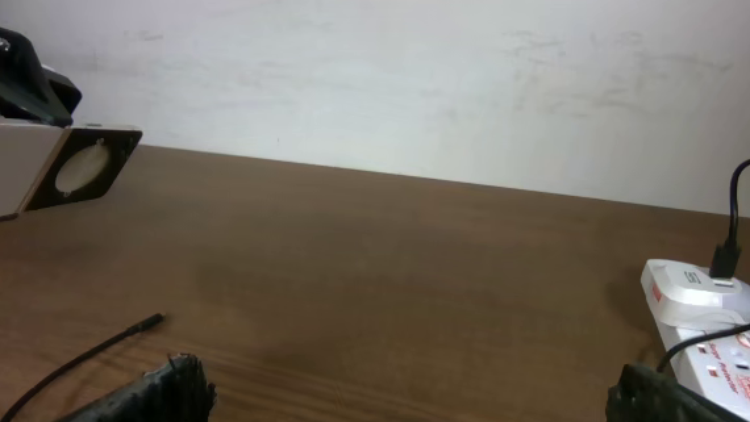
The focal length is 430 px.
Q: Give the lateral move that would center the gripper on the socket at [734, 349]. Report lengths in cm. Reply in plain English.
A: Estimate: 23.4 centimeters right.
